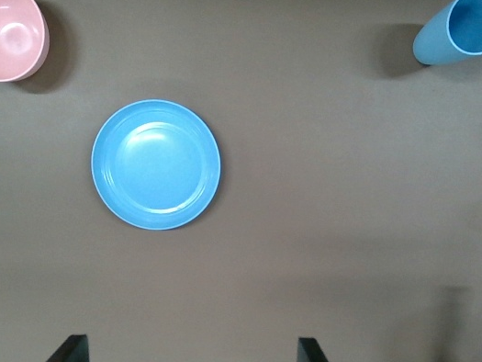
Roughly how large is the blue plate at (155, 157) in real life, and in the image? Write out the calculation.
Physical size: about 19.9 cm
Edge pixels: (156, 99), (156, 229)
Apparent size = 229 - 99 = 130 px
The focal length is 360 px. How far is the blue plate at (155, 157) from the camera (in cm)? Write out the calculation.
Distance = focal length * physical size / apparent size = 360 * 19.9 / 130 = 55.1 cm
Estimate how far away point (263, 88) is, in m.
0.544
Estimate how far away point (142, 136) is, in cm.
55.3
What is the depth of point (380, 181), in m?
0.565
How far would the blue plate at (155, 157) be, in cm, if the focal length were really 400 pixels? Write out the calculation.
Distance = focal length * physical size / apparent size = 400 * 19.9 / 130 = 61.2 cm
